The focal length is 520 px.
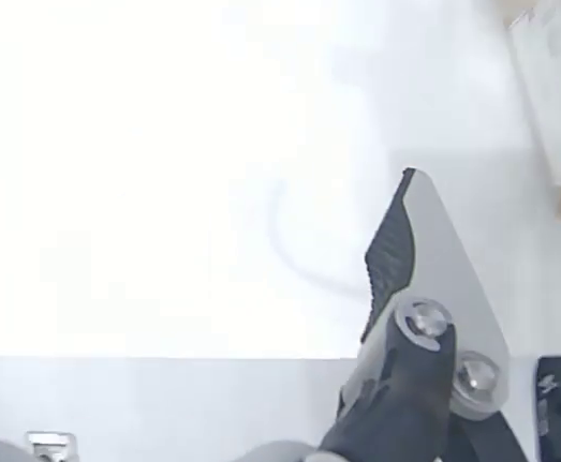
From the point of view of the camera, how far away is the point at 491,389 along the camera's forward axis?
0.10 meters

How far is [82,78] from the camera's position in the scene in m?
0.29

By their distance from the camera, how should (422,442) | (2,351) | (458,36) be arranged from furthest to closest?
(2,351) > (458,36) > (422,442)

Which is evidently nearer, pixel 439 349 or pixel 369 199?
pixel 439 349

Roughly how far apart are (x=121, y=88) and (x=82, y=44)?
0.04 metres

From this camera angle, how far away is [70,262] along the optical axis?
31.2 cm

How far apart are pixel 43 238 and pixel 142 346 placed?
0.304 ft

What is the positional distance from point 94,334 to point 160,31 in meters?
0.19

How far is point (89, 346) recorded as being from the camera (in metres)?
0.32

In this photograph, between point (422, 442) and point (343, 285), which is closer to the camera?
point (422, 442)

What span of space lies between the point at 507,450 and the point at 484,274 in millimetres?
203

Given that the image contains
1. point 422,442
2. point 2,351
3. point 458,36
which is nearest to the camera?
point 422,442

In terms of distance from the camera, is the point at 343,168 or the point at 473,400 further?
the point at 343,168

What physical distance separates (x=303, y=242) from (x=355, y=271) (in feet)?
0.10

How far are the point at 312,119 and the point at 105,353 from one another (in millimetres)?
187

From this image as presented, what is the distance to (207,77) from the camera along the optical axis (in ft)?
0.94

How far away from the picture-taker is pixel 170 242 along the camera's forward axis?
0.991 feet

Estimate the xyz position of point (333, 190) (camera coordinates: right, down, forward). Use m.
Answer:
(0.027, -0.022, 0.287)

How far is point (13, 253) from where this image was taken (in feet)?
1.04

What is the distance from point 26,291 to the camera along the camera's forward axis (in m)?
0.32

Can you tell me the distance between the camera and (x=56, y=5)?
11.42 inches

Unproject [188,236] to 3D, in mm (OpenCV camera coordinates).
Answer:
(-52, 4, 300)

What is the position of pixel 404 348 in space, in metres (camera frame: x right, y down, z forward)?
(0.019, 0.018, 0.090)
